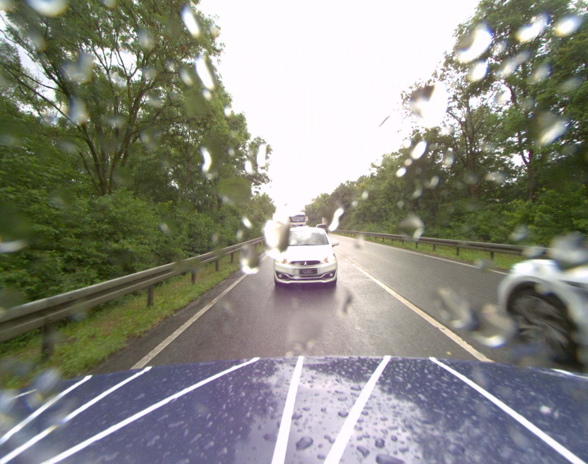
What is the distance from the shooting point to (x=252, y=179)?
22.4m

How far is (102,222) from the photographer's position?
22.5 ft

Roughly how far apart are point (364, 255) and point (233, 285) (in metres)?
8.35

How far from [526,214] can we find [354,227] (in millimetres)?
25771

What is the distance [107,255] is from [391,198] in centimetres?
3055

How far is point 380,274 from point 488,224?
344 inches

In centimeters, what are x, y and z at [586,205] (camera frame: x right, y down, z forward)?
(992, -90, 830)

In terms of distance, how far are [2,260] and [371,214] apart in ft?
112

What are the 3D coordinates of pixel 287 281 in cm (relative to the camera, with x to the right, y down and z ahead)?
(-13, 116, 599)

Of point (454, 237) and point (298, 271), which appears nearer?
point (298, 271)

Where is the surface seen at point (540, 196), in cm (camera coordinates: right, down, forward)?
(1124, -161, 1122)

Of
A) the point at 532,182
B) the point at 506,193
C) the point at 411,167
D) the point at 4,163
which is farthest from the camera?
the point at 506,193

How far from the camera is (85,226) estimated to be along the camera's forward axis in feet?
19.9

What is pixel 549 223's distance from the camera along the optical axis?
910 cm

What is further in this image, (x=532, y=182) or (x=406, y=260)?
(x=532, y=182)

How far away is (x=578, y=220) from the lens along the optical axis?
873 centimetres

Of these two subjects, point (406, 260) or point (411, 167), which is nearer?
point (406, 260)

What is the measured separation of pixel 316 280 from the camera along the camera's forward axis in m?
6.43

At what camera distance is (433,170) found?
2112 centimetres

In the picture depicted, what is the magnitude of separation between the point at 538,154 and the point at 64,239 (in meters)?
13.8

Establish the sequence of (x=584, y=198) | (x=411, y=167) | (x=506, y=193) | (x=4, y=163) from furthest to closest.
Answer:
(x=506, y=193), (x=411, y=167), (x=584, y=198), (x=4, y=163)

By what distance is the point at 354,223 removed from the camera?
39.5 meters

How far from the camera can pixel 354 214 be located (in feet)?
141
